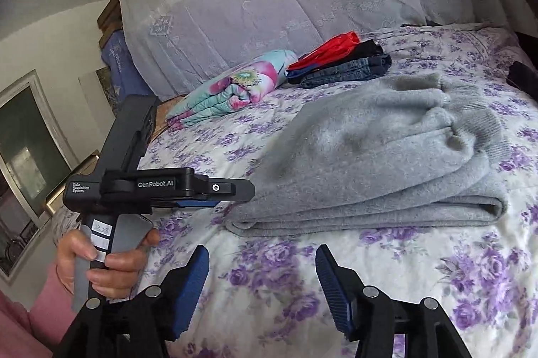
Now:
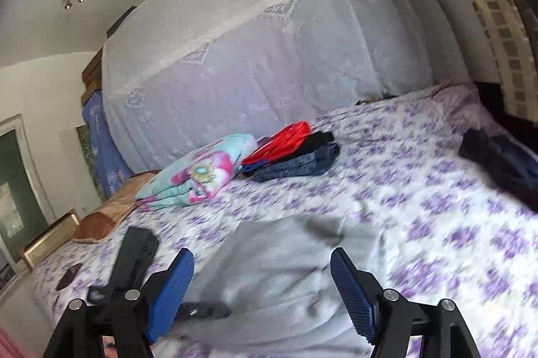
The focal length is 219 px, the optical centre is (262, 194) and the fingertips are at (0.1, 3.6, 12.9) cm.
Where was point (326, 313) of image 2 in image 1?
[467, 147]
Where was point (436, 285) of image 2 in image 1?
[527, 164]
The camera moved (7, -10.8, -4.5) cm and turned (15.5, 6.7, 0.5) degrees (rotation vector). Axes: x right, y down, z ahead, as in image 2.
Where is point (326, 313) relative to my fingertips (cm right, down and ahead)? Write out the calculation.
Match in image 1: (467, 147)
Lens distortion: too large to triangulate
Depth ≈ 16.0 cm
Right of the camera ≈ 5.4 cm
Down from the camera ≈ 10.1 cm
From the fingertips = (right, down, depth) - fingertips = (5.4, 10.1, 16.0) - (0.1, 3.6, 12.9) = (5.3, 6.5, 3.1) cm
Between the fingers? no
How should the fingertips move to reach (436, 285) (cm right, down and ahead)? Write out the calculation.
Match in image 1: (527, 164)
Lens distortion: too large to triangulate
Depth ≈ 17.3 cm
Right of the camera ≈ 19.7 cm
Down from the camera ≈ 10.3 cm
From the fingertips = (right, down, depth) - fingertips = (19.7, 10.3, 17.3) - (0.1, 3.6, 12.9) = (19.6, 6.7, 4.4) cm
Between the fingers? no
